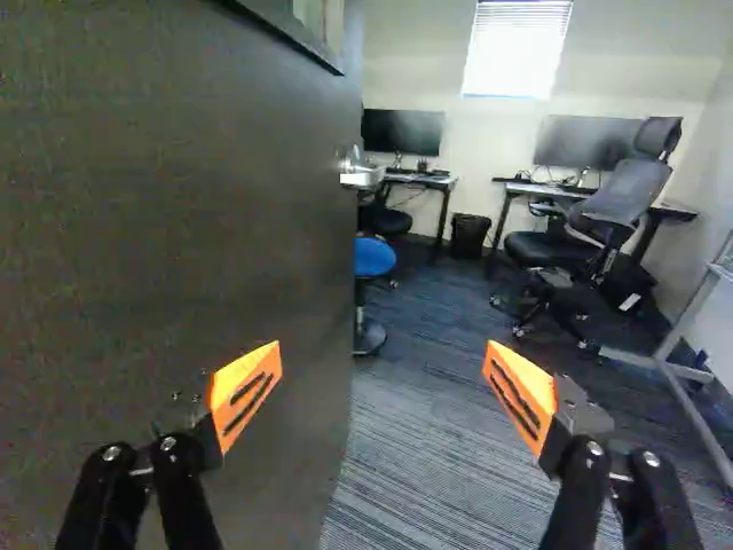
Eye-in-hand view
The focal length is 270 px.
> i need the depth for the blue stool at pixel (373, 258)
Depth: 1.227 metres.
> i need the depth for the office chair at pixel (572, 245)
Depth: 1.613 metres.
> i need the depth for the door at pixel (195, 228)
Depth: 0.209 metres.
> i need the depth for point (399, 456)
Depth: 1.024 metres.
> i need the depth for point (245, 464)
Depth: 0.337 metres.
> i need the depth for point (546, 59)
Depth: 2.088 metres.
